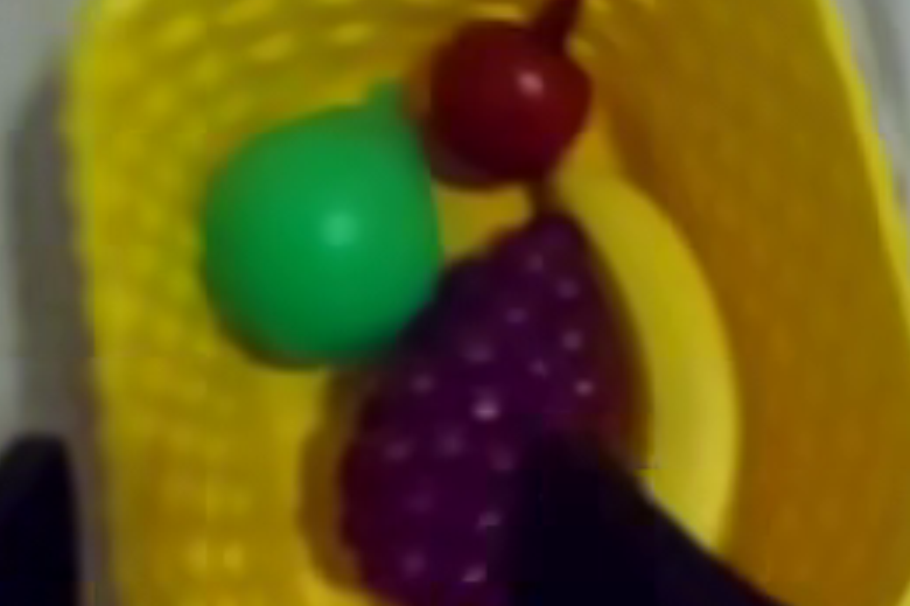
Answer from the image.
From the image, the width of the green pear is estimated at 6.9 centimeters.
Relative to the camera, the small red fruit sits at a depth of 39.2 centimeters.
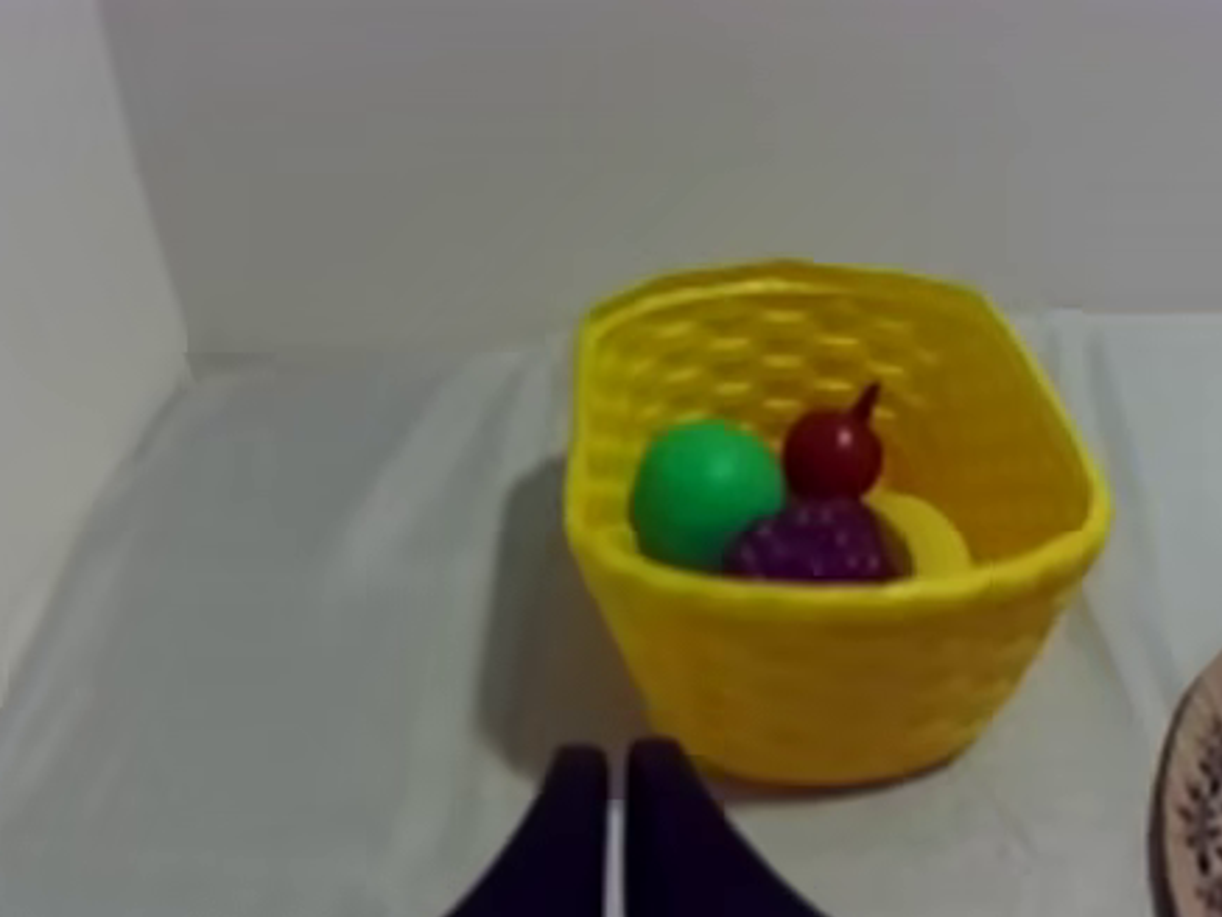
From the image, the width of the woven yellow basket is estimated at 17.5 centimeters.
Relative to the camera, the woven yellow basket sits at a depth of 33.5 centimeters.
